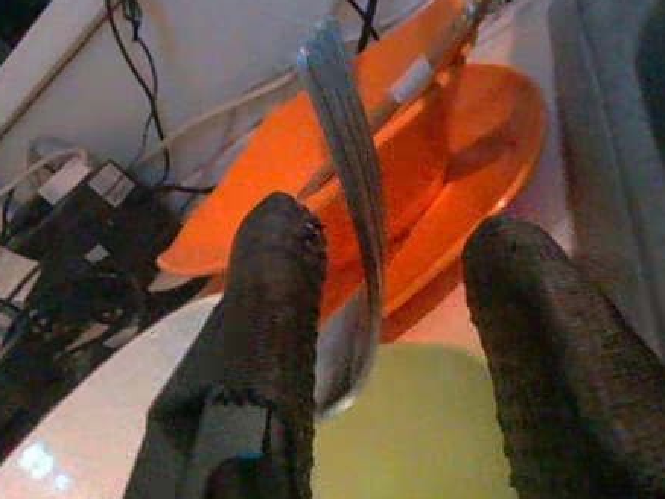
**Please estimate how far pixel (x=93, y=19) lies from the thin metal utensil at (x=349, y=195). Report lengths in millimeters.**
492 mm

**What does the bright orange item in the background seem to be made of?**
It seems to be made of smooth plastic.

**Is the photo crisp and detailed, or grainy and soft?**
The photo is grainy and soft, with little fine detail.

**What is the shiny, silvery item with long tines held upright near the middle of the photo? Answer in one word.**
Fork

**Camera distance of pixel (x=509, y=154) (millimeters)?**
268 mm

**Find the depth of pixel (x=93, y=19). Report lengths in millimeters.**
509 mm

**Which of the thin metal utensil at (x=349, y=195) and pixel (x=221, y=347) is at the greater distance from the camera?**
the thin metal utensil at (x=349, y=195)

